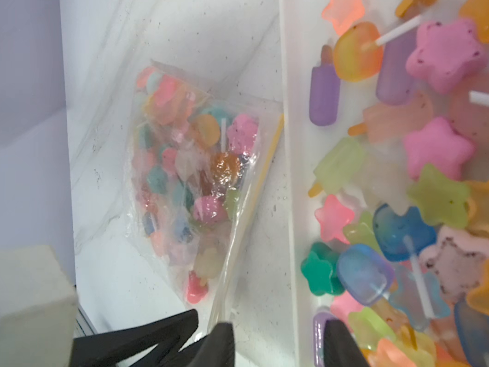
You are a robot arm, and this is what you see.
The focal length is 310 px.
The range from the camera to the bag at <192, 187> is 0.227m.
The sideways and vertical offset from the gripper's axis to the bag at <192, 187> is 0.062m left and 0.030m down.
